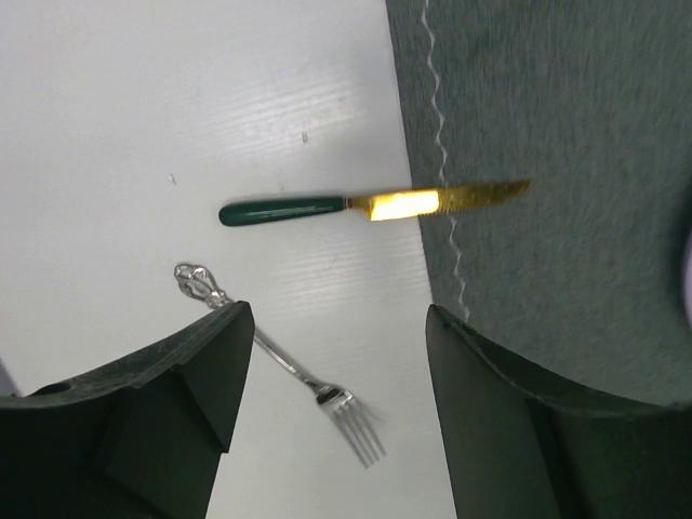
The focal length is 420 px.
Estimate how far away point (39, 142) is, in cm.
26.9
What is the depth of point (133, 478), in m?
0.071
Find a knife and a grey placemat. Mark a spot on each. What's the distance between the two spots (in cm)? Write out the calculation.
Knife: at (414, 202), depth ≈ 26.7 cm
Grey placemat: at (566, 96), depth ≈ 23.9 cm
Offset across the image ≈ 10.0 cm
Depth offset = 26.7 - 23.9 = 2.8 cm
Straight-line distance = √(offset across the image² + depth offset²) = √(10.0² + 2.8²) = 10.4 cm
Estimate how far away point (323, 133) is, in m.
0.257
